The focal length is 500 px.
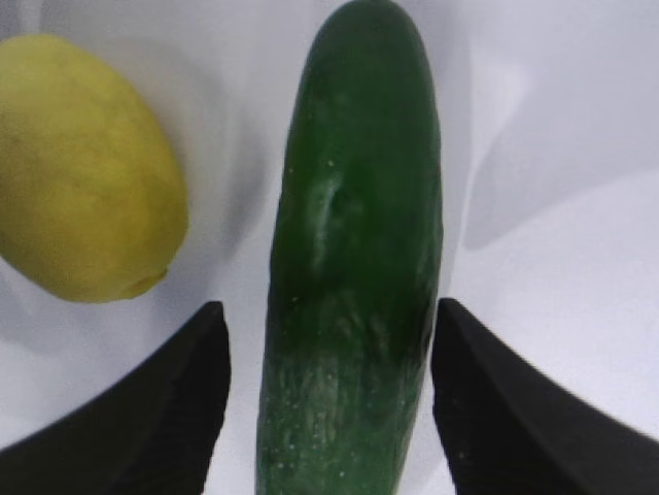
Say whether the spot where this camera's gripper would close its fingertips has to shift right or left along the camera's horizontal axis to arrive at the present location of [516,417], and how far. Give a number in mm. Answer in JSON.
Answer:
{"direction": "right", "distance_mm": 28}

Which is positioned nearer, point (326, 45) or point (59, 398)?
point (326, 45)

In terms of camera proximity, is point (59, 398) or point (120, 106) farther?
point (59, 398)

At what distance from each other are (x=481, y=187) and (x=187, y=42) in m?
0.10

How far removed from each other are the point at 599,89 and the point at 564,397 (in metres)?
0.09

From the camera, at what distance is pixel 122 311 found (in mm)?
185

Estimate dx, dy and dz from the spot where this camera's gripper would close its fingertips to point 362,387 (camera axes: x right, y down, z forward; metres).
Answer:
(0.009, 0.012, 0.000)

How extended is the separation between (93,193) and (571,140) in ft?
0.41

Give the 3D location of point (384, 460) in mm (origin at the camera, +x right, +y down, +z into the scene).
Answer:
(14, 61, 134)

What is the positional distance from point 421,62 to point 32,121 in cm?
8.6

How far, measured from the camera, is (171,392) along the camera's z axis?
8.0 centimetres

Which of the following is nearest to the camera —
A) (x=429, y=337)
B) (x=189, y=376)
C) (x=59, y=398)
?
(x=189, y=376)

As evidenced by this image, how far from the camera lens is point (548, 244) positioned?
150 mm

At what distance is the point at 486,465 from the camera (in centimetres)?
8.3

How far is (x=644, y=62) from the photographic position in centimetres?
13.0

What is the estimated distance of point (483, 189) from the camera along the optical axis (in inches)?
5.81

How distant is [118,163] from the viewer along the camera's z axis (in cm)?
12.0

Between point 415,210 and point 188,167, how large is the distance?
0.264 ft

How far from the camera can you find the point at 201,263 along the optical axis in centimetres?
17.2

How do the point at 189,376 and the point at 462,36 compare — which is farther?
the point at 462,36

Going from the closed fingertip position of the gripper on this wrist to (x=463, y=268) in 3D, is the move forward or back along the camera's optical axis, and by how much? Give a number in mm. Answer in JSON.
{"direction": "forward", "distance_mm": 36}

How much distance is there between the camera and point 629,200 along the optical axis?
142 millimetres

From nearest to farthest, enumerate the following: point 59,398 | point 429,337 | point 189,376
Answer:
point 189,376 < point 429,337 < point 59,398

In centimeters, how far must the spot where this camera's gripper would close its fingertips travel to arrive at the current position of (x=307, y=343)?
0.5

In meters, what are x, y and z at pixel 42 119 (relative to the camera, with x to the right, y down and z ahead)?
(-0.062, -0.024, 0.110)

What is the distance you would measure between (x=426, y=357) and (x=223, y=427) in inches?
4.01

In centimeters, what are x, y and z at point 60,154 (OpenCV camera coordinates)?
(-6.0, -1.6, 11.2)
